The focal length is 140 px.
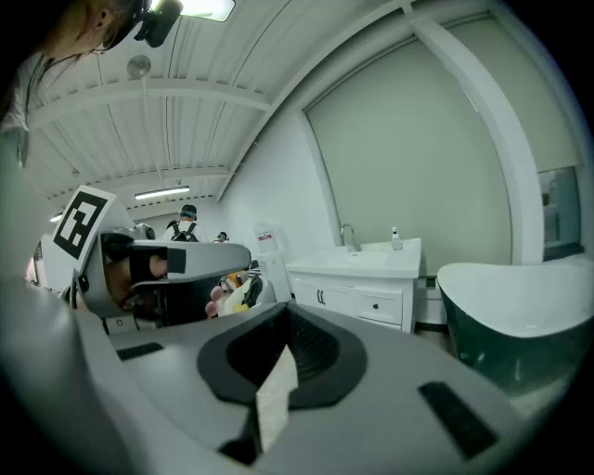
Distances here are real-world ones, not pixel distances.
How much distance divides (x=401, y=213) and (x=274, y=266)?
5.514 feet

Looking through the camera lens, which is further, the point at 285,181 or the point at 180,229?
the point at 285,181

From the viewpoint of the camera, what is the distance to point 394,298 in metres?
0.60

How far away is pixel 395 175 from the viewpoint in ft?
3.08

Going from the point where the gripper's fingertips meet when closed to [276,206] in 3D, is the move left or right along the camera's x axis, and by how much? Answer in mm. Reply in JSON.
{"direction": "left", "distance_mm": 232}

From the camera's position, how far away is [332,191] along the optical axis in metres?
1.44

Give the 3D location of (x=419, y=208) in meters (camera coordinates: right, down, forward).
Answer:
(0.990, -0.232, 0.861)

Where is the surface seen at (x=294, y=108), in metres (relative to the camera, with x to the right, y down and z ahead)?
(0.027, -1.559, 1.318)

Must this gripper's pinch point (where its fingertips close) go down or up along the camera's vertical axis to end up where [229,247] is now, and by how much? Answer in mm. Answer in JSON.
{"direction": "up", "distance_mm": 45}

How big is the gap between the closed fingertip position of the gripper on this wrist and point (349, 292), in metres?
0.87

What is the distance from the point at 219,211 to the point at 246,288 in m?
3.29

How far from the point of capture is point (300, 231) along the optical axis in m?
1.73

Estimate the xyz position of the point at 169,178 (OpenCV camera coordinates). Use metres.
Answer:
(-2.338, -1.129, 2.025)

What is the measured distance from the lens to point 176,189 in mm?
2254

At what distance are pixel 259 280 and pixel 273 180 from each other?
57.17 inches

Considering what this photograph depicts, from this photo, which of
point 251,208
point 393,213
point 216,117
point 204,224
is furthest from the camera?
point 204,224

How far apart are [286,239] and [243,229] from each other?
1538mm

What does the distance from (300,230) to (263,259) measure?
72.1 cm

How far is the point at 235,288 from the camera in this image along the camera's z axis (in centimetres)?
230.9

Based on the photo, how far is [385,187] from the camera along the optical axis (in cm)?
103.0

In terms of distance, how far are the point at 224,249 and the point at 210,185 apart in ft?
13.58

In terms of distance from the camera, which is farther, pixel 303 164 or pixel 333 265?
pixel 303 164

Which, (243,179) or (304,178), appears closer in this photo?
(304,178)

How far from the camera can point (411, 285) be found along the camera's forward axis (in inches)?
20.96

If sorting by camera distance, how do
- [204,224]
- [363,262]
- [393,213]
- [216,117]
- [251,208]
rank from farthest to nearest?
[204,224], [251,208], [216,117], [393,213], [363,262]

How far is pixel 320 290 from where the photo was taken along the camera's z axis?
3.360 ft

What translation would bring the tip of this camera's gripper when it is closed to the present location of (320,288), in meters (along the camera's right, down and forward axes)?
(0.221, 0.330, 0.911)
